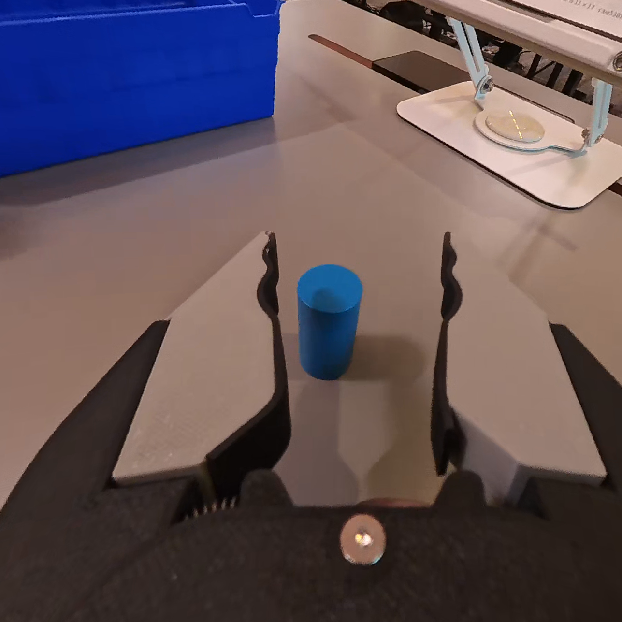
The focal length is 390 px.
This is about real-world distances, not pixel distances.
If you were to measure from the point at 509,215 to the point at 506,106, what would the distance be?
0.674 feet

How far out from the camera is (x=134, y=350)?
0.09 m

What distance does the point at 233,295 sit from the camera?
10.3cm

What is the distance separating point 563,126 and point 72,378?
1.637 feet

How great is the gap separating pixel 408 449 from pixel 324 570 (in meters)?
0.15

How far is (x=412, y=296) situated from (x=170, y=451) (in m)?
0.20

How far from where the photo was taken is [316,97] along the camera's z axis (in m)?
0.42

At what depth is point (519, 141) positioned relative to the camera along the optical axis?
357 millimetres

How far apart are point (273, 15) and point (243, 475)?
14.28 inches

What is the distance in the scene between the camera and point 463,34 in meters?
0.34

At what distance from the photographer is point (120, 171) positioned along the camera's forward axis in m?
0.33

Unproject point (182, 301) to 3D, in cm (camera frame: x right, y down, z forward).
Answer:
(-7.5, -0.8, 24.9)

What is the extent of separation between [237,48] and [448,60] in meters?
0.35

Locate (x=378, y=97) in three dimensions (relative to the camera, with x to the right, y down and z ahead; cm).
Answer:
(8.1, -25.1, 42.6)

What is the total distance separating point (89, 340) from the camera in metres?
0.23

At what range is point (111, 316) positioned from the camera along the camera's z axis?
0.24 m

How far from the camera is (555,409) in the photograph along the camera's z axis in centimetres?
6.8

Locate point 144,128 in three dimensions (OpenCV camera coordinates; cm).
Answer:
(-13.7, -15.6, 33.6)
